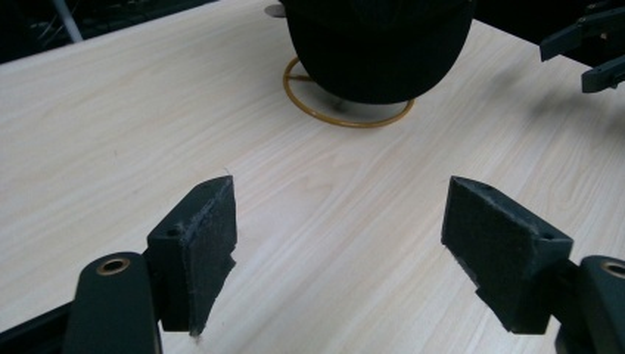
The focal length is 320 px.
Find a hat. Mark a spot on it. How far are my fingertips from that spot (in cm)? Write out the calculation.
Where the fingertips would meet: pixel (339, 198), depth ≈ 11.4 cm
Hat: pixel (378, 47), depth ≈ 27.1 cm
Forward = object depth − fingertip depth = 27.1 − 11.4 = 15.7 cm
Right of the fingertips ≈ 4.6 cm
Down from the fingertips ≈ -11.7 cm
Total distance = √(forward² + right² + down²) = √(15.7² + 4.6² + (-11.7)²) = 20.1 cm
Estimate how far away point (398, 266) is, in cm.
24.7
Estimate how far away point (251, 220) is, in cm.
26.0
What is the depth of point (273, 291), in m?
0.23
